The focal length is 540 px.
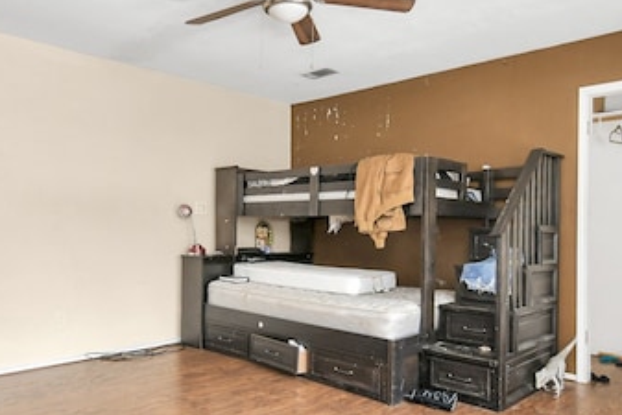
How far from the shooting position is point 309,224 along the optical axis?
6.24 m

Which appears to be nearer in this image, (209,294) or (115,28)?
(115,28)

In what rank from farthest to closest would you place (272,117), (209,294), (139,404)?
(272,117) > (209,294) > (139,404)

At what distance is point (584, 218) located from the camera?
436 cm

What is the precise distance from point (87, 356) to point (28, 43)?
2.64 m

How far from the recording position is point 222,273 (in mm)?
5224

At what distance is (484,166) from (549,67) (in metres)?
0.92

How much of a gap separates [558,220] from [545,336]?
0.91 meters

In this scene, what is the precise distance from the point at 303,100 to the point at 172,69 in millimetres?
1782

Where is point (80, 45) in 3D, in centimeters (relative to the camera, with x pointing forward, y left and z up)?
(435, 189, 132)

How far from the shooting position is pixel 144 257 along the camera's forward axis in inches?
196

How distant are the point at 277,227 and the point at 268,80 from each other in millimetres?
1649

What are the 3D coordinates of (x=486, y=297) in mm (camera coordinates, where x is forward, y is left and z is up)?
(3943, -1226, -646)

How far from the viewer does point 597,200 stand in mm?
5167

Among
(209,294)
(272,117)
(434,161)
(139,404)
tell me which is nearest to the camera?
(139,404)

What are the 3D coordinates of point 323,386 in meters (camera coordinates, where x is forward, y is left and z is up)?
(3.98, -0.08, -1.32)

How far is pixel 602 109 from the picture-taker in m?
5.20

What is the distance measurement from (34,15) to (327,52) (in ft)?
7.43

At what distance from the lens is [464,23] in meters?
4.03

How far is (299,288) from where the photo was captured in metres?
4.63

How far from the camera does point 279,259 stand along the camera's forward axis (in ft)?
19.2

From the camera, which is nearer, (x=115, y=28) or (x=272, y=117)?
(x=115, y=28)

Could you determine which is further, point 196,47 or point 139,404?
point 196,47
